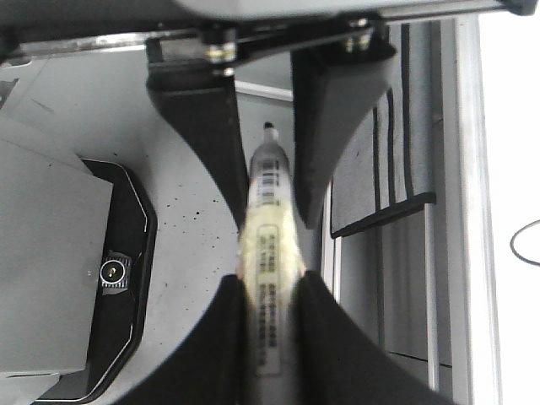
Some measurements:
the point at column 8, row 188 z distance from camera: 22.6 inches
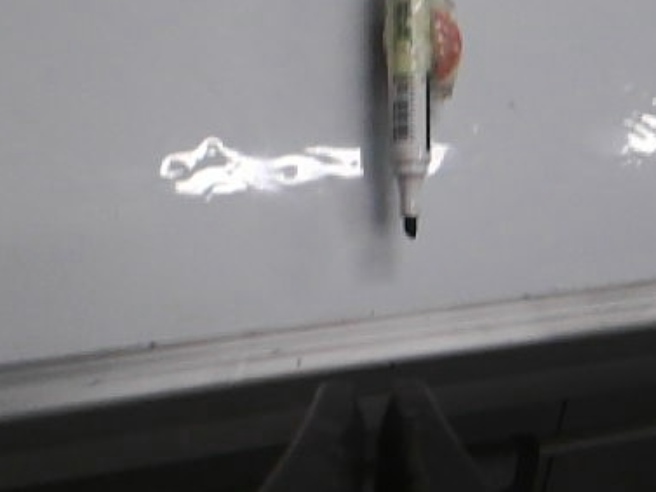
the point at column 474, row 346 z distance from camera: 12.4 inches
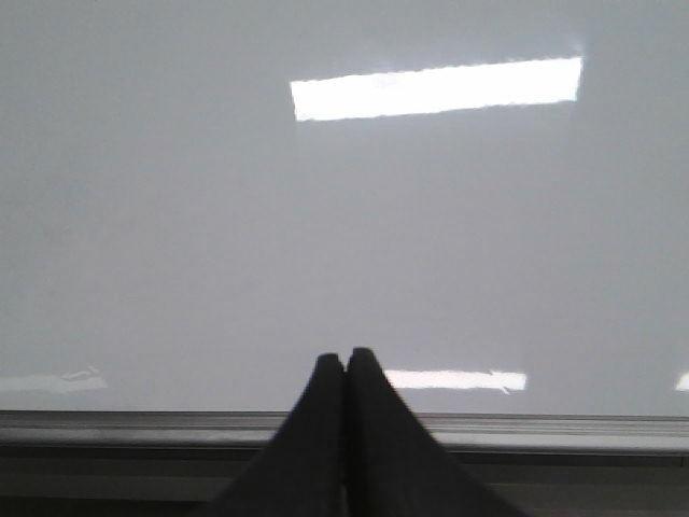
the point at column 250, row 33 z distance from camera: 15.5 inches
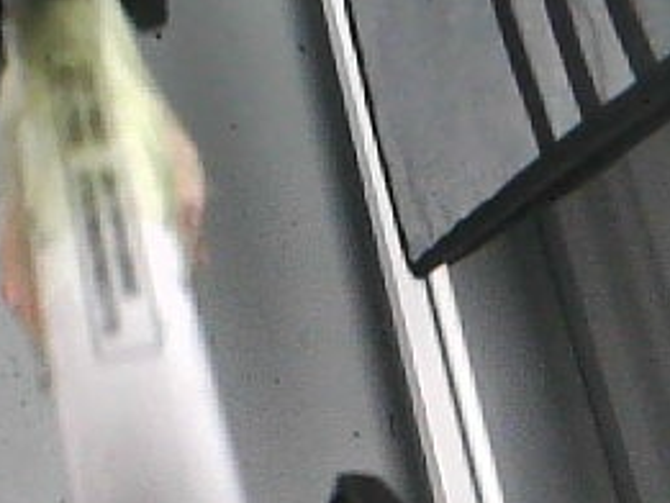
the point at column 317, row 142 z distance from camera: 44.3 inches
